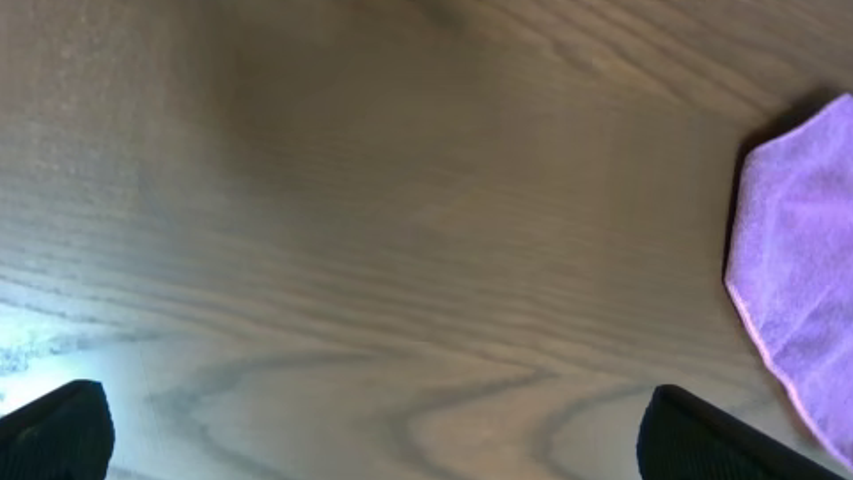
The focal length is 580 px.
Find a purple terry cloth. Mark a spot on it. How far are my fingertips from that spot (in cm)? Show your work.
Where the fingertips would meet: at (364, 412), depth ~ 9.5 cm
Purple terry cloth: at (829, 280), depth ~ 41.7 cm
Ahead = object depth - fingertip depth = 41.7 - 9.5 = 32.2 cm
Right of the fingertips ~ 33.6 cm
Down from the fingertips ~ 1.9 cm
Straight-line distance = sqrt(ahead**2 + right**2 + down**2) = sqrt(32.2**2 + 33.6**2 + 1.9**2) = 46.6 cm
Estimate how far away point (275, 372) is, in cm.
28.7
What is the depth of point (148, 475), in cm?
26.9
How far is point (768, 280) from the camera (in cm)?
39.5
